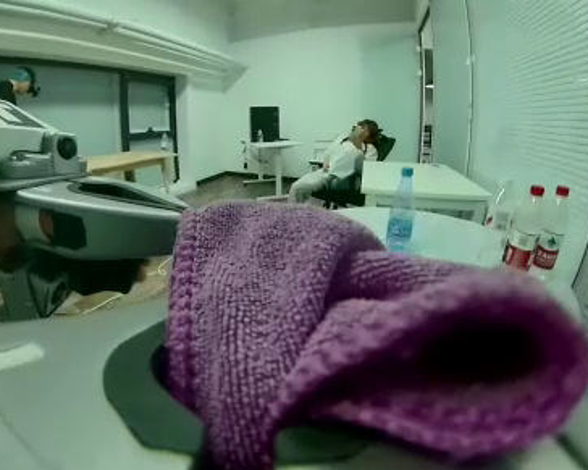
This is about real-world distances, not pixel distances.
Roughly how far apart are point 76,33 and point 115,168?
60.57 inches

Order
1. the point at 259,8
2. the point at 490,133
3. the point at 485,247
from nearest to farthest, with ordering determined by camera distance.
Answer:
the point at 485,247
the point at 490,133
the point at 259,8

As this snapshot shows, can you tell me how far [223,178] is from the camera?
14.274 feet

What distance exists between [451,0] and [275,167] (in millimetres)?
2897

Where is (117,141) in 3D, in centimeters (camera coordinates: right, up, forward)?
(-234.0, 111.1, 254.7)

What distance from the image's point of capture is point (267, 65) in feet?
10.85

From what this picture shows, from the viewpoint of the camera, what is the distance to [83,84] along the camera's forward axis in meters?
1.85

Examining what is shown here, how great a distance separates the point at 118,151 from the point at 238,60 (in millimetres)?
2424

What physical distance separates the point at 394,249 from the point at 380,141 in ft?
6.03

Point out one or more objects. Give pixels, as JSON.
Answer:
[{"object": "cloth", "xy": [356, 318]}]

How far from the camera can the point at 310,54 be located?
9.966 feet

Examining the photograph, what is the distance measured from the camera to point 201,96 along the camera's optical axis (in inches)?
130.73

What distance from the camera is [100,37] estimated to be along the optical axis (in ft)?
4.91

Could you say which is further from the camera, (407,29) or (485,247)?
(407,29)

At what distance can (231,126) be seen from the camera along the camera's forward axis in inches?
156.78

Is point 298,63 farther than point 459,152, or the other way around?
point 298,63

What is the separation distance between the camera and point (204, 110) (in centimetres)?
347.5

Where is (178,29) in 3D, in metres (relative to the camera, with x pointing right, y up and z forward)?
(-1.574, 2.718, 2.290)
